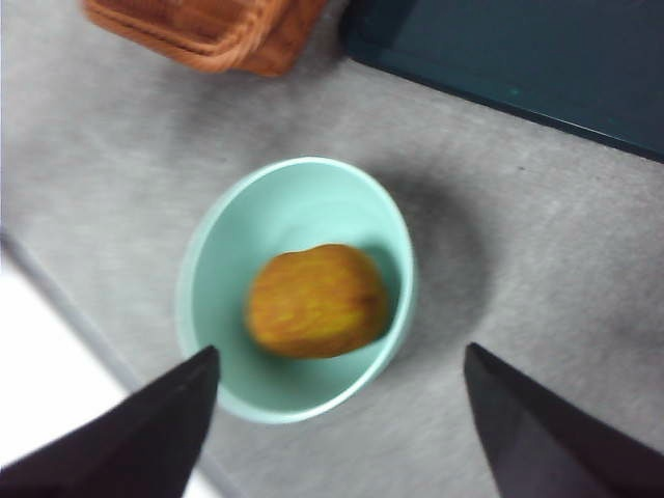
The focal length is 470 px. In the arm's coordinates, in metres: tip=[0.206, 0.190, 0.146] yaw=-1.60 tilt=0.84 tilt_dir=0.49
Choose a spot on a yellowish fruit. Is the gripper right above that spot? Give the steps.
Yellowish fruit: at (316, 301)
Spot straight below the gripper: (460, 383)
Offset right in the picture ≈ -0.051 m
Offset up in the picture ≈ 0.035 m
Picture right, in the arm's axes = (cos(yaw), sin(yaw)) = (cos(-1.60), sin(-1.60)) = (-0.029, -1.000)
Picture up, in the arm's axes = (-sin(yaw), cos(yaw)) = (1.000, -0.029)
Move = offset right × picture right + offset up × picture up = -0.051 × (-0.029, -1.000) + 0.035 × (1.000, -0.029) = (0.036, 0.050) m
New position = tip + move = (0.206, 0.190) + (0.036, 0.050) = (0.242, 0.240) m
Distance to move = √(0.036² + 0.050²) = 0.062 m
Lined up (within 0.02 m)? 0.062 ≥ 0.02, so no
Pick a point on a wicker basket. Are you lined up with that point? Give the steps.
Wicker basket: at (208, 31)
Spot straight below the gripper: (460, 383)
Offset right in the picture ≈ -0.164 m
Offset up in the picture ≈ 0.254 m
Picture right, in the arm's axes = (cos(yaw), sin(yaw)) = (cos(-1.60), sin(-1.60)) = (-0.029, -1.000)
Picture up, in the arm's axes = (-sin(yaw), cos(yaw)) = (1.000, -0.029)
Move = offset right × picture right + offset up × picture up = -0.164 × (-0.029, -1.000) + 0.254 × (1.000, -0.029) = (0.259, 0.157) m
New position = tip + move = (0.206, 0.190) + (0.259, 0.157) = (0.465, 0.347) m
Distance to move = √(0.259² + 0.157²) = 0.303 m
Lined up (within 0.02 m)? 0.303 ≥ 0.02, so no
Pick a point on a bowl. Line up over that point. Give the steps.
Bowl: at (291, 208)
Spot straight below the gripper: (460, 383)
Offset right in the picture ≈ -0.080 m
Offset up in the picture ≈ 0.094 m
Picture right, in the arm's axes = (cos(yaw), sin(yaw)) = (cos(-1.60), sin(-1.60)) = (-0.029, -1.000)
Picture up, in the arm's axes = (-sin(yaw), cos(yaw)) = (1.000, -0.029)
Move = offset right × picture right + offset up × picture up = -0.080 × (-0.029, -1.000) + 0.094 × (1.000, -0.029) = (0.096, 0.077) m
New position = tip + move = (0.206, 0.190) + (0.096, 0.077) = (0.302, 0.267) m
Distance to move = √(0.096² + 0.077²) = 0.123 m
Lined up already (within 0.02 m)? 0.123 ≥ 0.02, so no
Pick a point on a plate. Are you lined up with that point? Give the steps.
Plate: at (519, 53)
Spot straight below the gripper: (460, 383)
Offset right in the picture ≈ 0.045 m
Offset up in the picture ≈ 0.166 m
Picture right, in the arm's axes = (cos(yaw), sin(yaw)) = (cos(-1.60), sin(-1.60)) = (-0.029, -1.000)
Picture up, in the arm's axes = (-sin(yaw), cos(yaw)) = (1.000, -0.029)
Move = offset right × picture right + offset up × picture up = 0.045 × (-0.029, -1.000) + 0.166 × (1.000, -0.029) = (0.165, -0.050) m
New position = tip + move = (0.206, 0.190) + (0.165, -0.050) = (0.371, 0.140) m
Distance to move = √(0.165² + (-0.050)²) = 0.172 m
Lined up (within 0.02 m)? 0.172 ≥ 0.02, so no
